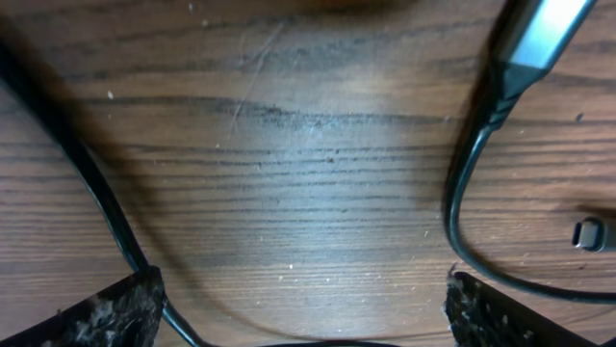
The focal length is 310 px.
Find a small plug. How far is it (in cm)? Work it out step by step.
Position in the image: (593, 234)
Opposite edges: (593, 217), (593, 251)
Apparent span = 251 − 217 = 34 px
True span ≈ 1.1 cm
Depth = focal length × true span / apparent span = 310 × 1.1 / 34 = 10.0 cm
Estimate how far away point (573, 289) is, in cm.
14.8
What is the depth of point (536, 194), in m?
0.097
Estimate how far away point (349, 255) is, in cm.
12.1
